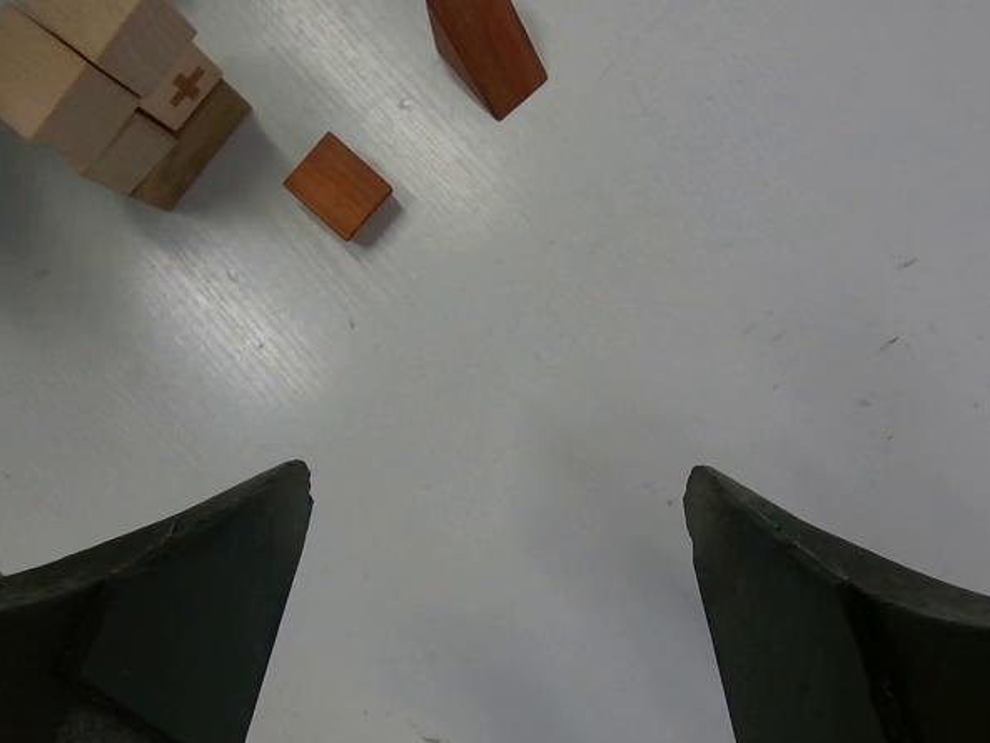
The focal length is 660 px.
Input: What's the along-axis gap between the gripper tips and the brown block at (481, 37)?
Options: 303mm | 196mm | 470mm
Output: 196mm
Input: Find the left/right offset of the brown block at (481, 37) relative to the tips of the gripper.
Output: left by 12mm
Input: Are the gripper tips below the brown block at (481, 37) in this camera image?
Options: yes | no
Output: yes
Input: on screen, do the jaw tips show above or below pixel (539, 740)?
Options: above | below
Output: above
